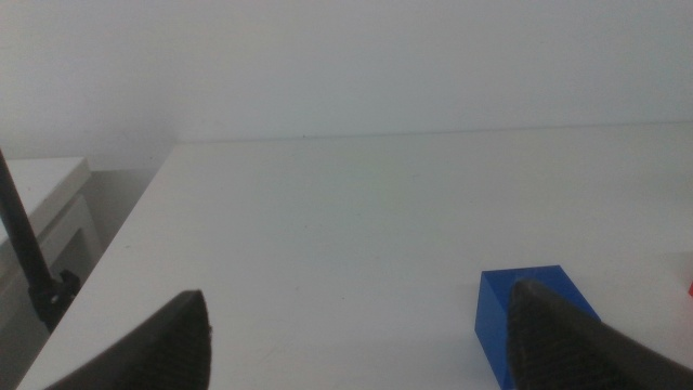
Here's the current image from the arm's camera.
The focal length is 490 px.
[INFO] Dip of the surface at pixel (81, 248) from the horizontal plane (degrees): 88
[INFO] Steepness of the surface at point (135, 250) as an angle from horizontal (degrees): 0
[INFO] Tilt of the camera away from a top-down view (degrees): 60
